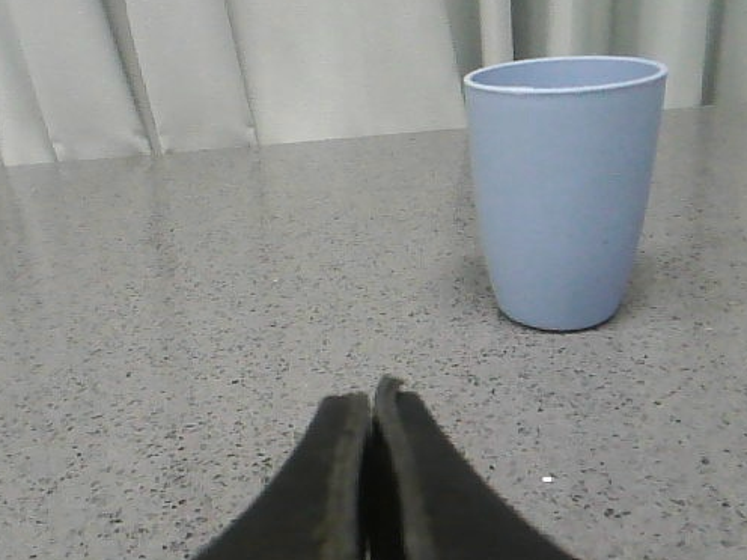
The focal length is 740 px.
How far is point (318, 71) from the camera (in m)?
0.65
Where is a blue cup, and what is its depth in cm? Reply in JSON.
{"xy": [564, 191], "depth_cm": 28.1}
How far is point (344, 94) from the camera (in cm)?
66.0
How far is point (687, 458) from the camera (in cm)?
23.5
